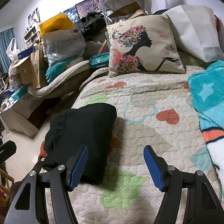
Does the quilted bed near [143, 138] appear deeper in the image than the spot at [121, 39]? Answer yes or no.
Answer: No
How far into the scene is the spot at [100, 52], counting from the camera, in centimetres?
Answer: 76.6 cm from the camera.
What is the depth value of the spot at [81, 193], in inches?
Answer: It's roughly 6.1 in from the lens.
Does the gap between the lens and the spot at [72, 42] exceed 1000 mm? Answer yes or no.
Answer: No
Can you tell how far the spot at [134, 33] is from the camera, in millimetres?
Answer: The spot at [134, 33] sits about 397 mm away.
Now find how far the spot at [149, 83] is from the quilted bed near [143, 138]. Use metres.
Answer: That's roughly 0.210 m.
